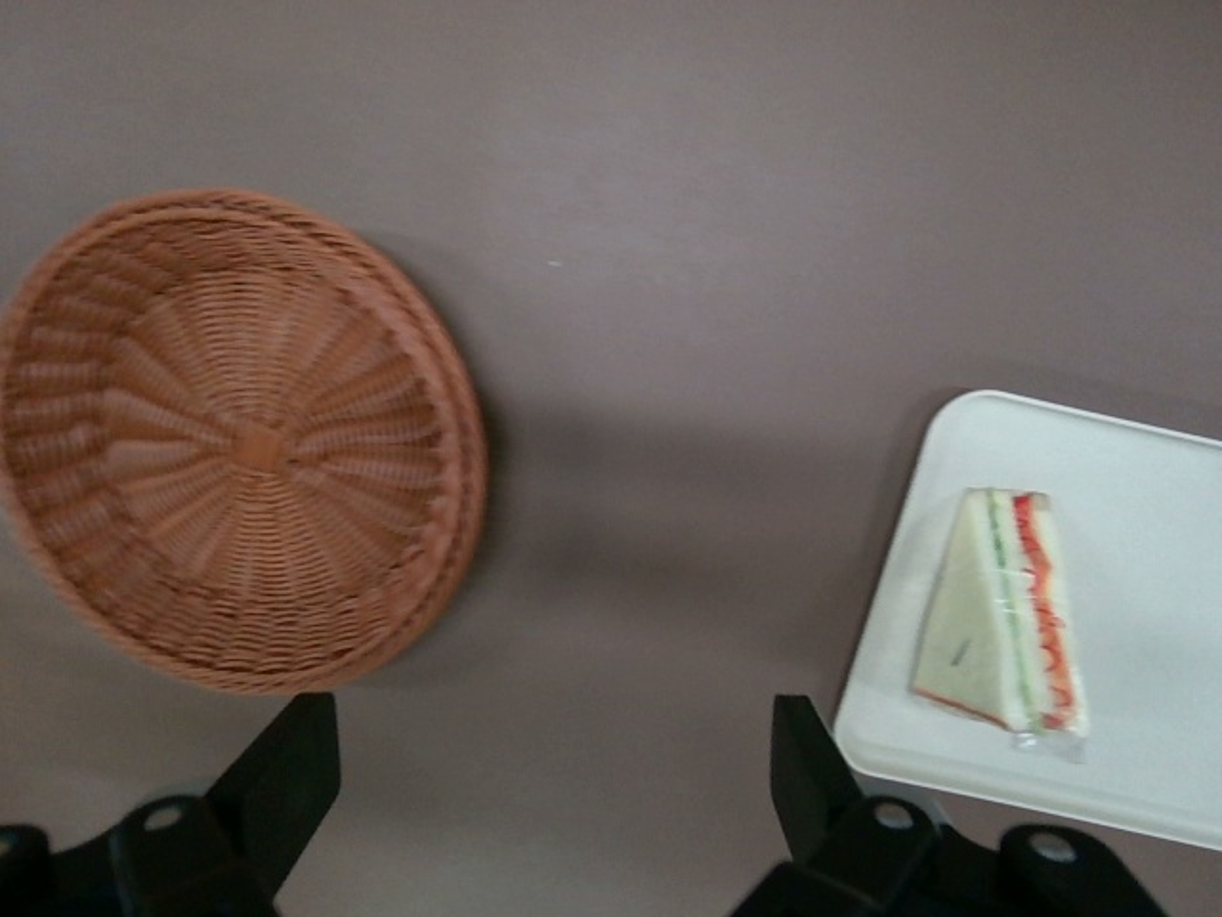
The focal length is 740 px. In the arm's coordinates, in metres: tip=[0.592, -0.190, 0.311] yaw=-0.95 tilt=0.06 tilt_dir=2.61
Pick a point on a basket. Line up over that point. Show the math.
Basket: at (249, 467)
Going straight down, the gripper lands at: (618, 459)
Error right in the picture ≈ -0.232 m
Error up in the picture ≈ -0.001 m
Picture right, in the arm's axes = (cos(yaw), sin(yaw)) = (cos(-0.95), sin(-0.95)) = (0.582, -0.813)
Picture up, in the arm's axes = (-sin(yaw), cos(yaw)) = (0.813, 0.582)
Move = error right × picture right + error up × picture up = -0.232 × (0.582, -0.813) + (-0.001) × (0.813, 0.582) = (-0.136, 0.188) m
New position = tip + move = (0.592, -0.190) + (-0.136, 0.188) = (0.456, -0.002) m
Distance to move = √((-0.136)² + 0.188²) = 0.232 m
Lined up before the move (within 0.02 m)? 0.232 ≥ 0.02, so no
